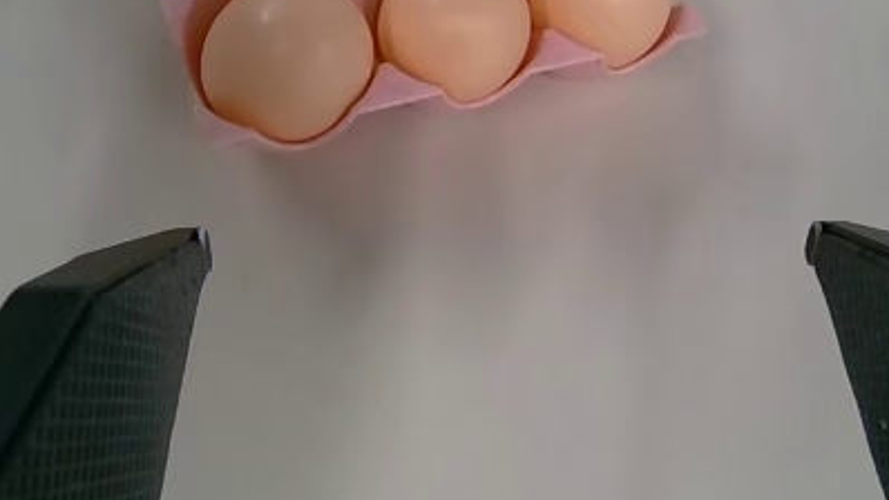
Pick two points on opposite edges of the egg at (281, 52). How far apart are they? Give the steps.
Real span ≈ 3.6 cm
Endpoints: (215, 24), (363, 88)
Span in pixels = √((363 - 215)² + (88 - 24)²) = 161 px
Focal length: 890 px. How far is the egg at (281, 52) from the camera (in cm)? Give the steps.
Distance = focal length · real span / span in pixels = 890 · 3.6 / 161 = 19.9 cm
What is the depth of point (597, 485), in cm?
17.9
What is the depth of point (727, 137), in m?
0.241
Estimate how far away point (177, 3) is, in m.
0.209
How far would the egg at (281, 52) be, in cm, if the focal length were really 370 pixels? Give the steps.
Distance = focal length · real span / span in pixels = 370 · 3.6 / 161 = 8.3 cm
